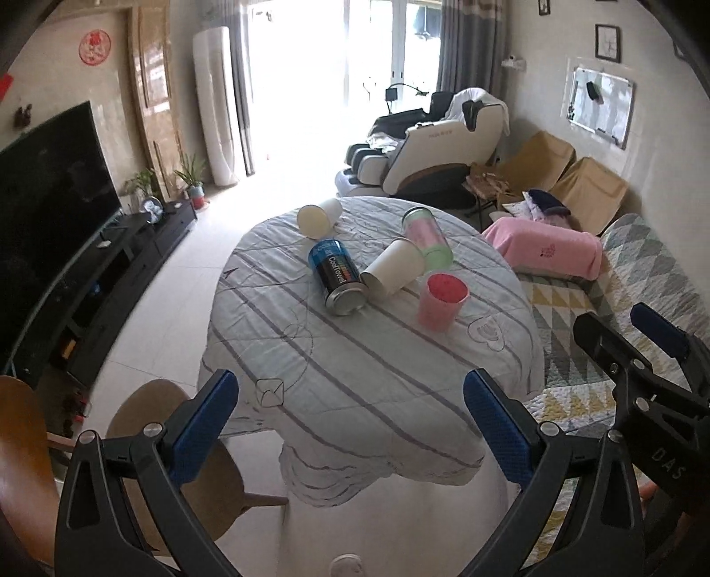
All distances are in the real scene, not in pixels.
The straight-line distance between point (452, 113) and point (300, 393) is 2.4 m.
A straight line from point (536, 153) to point (187, 242) would be 2.7 m long.
From the viewpoint of this photo, point (300, 393) is 0.3 m away.
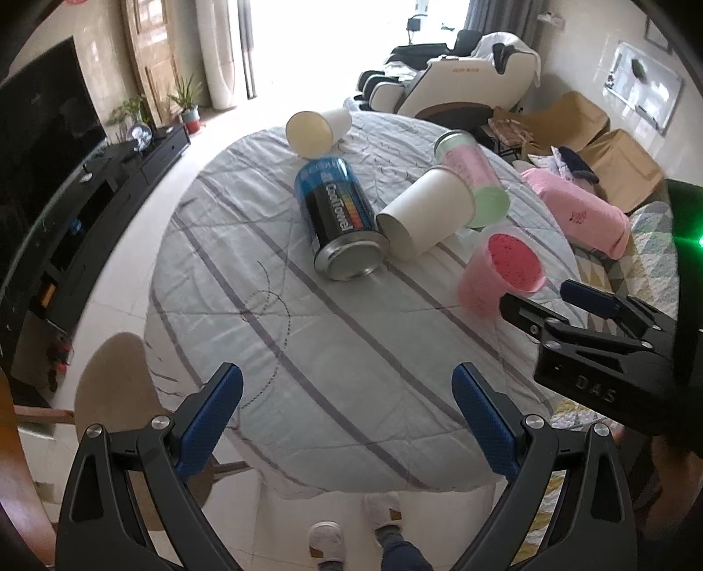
The straight-line distance between point (325, 381) and point (409, 90) is 1.7 m.
A straight line from point (240, 86) to point (210, 253) would be 2.7 m long.
From the viewpoint of this photo, point (312, 78) is 2.3 m away.
